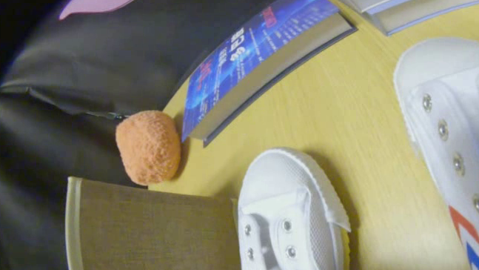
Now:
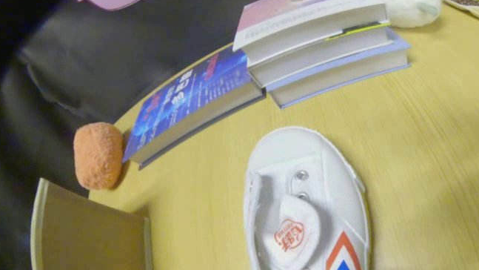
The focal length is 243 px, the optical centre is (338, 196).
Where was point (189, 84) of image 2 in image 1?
[247, 38]
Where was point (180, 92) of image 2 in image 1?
[238, 48]
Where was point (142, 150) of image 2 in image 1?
[205, 121]
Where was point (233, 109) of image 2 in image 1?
[320, 48]
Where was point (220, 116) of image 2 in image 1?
[303, 58]
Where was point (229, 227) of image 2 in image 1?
[372, 182]
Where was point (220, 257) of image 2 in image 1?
[367, 226]
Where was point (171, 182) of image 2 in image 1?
[256, 145]
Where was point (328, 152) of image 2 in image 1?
out of view
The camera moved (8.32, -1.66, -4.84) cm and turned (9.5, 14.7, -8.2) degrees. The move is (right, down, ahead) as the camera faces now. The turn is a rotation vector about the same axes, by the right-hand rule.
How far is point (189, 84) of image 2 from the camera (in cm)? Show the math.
In image 1: (247, 38)
Lens distortion: too large to triangulate
Estimated depth: about 28.4 cm
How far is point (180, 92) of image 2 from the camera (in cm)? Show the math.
In image 1: (238, 48)
Lens distortion: too large to triangulate
Estimated depth: about 28.4 cm
